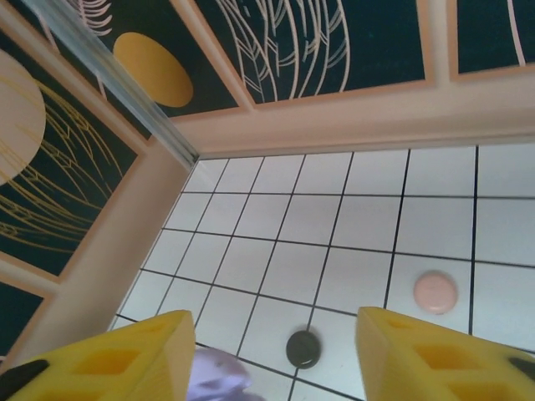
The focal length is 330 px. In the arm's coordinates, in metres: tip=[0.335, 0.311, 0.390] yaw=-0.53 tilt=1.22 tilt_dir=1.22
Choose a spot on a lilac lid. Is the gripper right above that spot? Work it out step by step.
Lilac lid: at (217, 377)
Going straight down, the gripper lands: below the picture
Error right in the picture ~ -0.045 m
Error up in the picture ~ 0.000 m
Picture right, in the arm's axes = (cos(yaw), sin(yaw)) = (cos(-0.53), sin(-0.53)) = (0.863, -0.506)
Picture up, in the arm's axes = (-sin(yaw), cos(yaw)) = (0.506, 0.863)
Move = error right * picture right + error up * picture up = -0.045 * (0.863, -0.506) + 0.000 * (0.506, 0.863) = (-0.039, 0.023) m
Goal = tip + move = (0.335, 0.311) + (-0.039, 0.023) = (0.296, 0.334) m
Distance to move = sqrt((-0.039)**2 + 0.023**2) = 0.045 m
Lined up (within 0.02 m)? 0.045 >= 0.02, so no
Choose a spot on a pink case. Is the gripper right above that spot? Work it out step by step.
Pink case: at (435, 292)
Going straight down, the gripper lands: below the picture
Error right in the picture ~ 0.056 m
Error up in the picture ~ 0.152 m
Picture right, in the arm's axes = (cos(yaw), sin(yaw)) = (cos(-0.53), sin(-0.53)) = (0.863, -0.506)
Picture up, in the arm's axes = (-sin(yaw), cos(yaw)) = (0.506, 0.863)
Move = error right * picture right + error up * picture up = 0.056 * (0.863, -0.506) + 0.152 * (0.506, 0.863) = (0.125, 0.103) m
Goal = tip + move = (0.335, 0.311) + (0.125, 0.103) = (0.460, 0.414) m
Distance to move = sqrt(0.125**2 + 0.103**2) = 0.162 m
Lined up (within 0.02 m)? 0.162 >= 0.02, so no
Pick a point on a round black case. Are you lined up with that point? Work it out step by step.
Round black case: at (303, 348)
Going straight down, the gripper lands: below the picture
Error right in the picture ~ -0.125 m
Error up in the picture ~ 0.107 m
Picture right, in the arm's axes = (cos(yaw), sin(yaw)) = (cos(-0.53), sin(-0.53)) = (0.863, -0.506)
Picture up, in the arm's axes = (-sin(yaw), cos(yaw)) = (0.506, 0.863)
Move = error right * picture right + error up * picture up = -0.125 * (0.863, -0.506) + 0.107 * (0.506, 0.863) = (-0.054, 0.156) m
Goal = tip + move = (0.335, 0.311) + (-0.054, 0.156) = (0.281, 0.467) m
Distance to move = sqrt((-0.054)**2 + 0.156**2) = 0.165 m
Lined up (within 0.02 m)? 0.165 >= 0.02, so no
